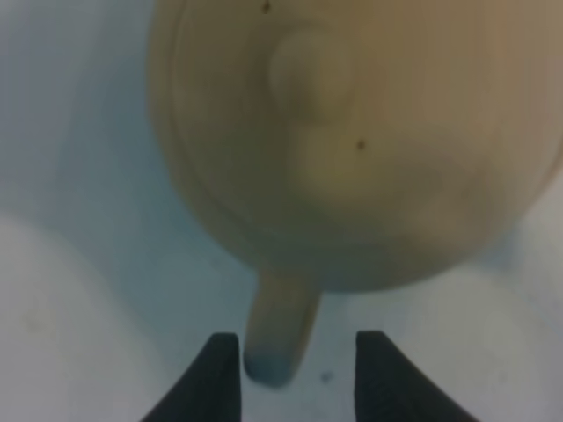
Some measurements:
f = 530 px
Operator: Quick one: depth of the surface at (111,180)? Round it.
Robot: 20 cm.
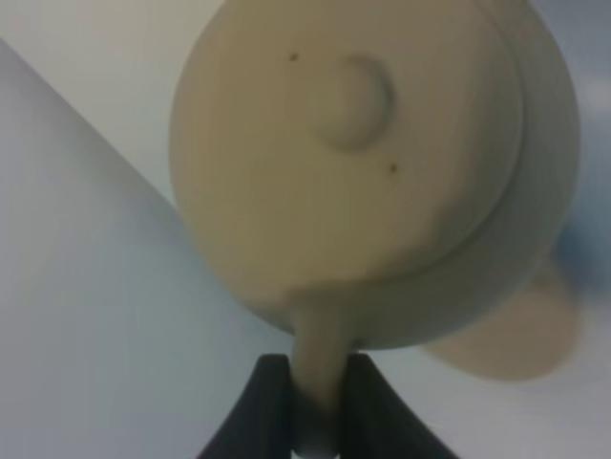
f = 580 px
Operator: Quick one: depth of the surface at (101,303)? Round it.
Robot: 46 cm.
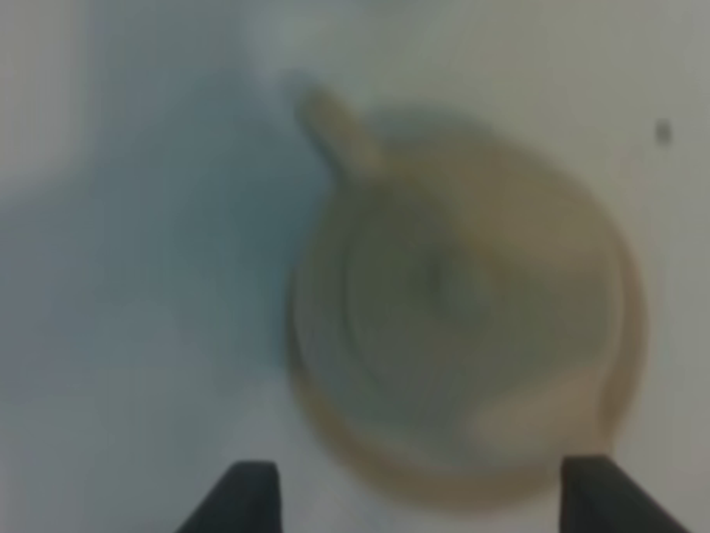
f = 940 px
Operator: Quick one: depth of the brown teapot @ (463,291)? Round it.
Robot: 28 cm.
